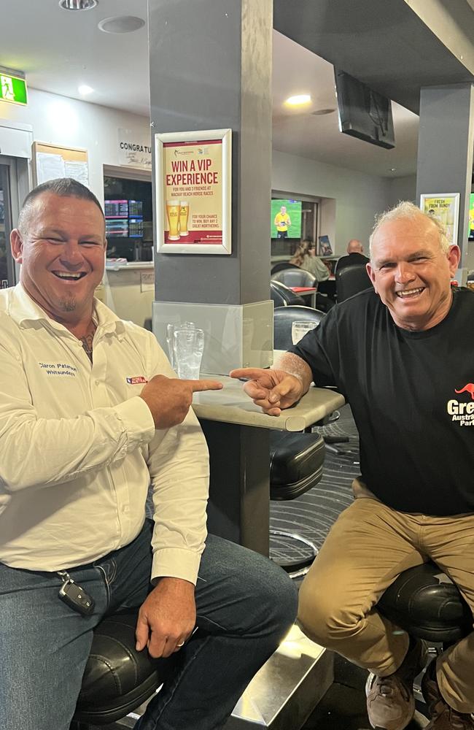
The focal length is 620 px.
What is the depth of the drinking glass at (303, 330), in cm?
228.9
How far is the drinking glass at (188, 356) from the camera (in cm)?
176.6
